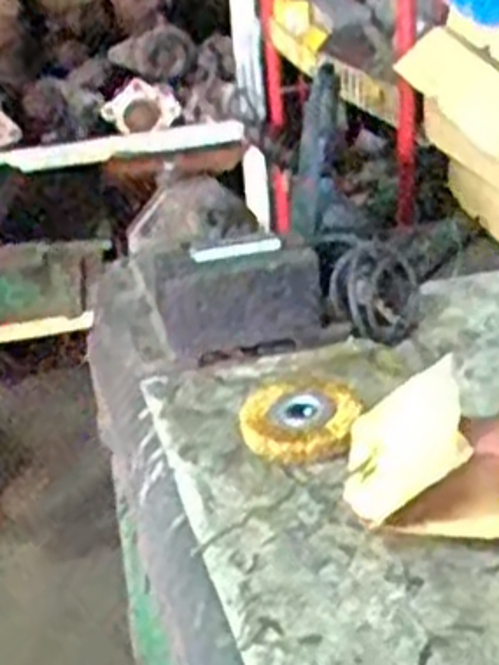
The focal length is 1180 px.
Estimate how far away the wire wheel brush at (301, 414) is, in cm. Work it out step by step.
Edge pixels: (238, 413), (361, 413)
Actual size across the view ≈ 10.2 cm
Size in the image = 361 − 238 = 123 px
Distance from the camera = focal length × actual size ÷ size in the image = 1180 × 10.2 ÷ 123 = 97.9 cm
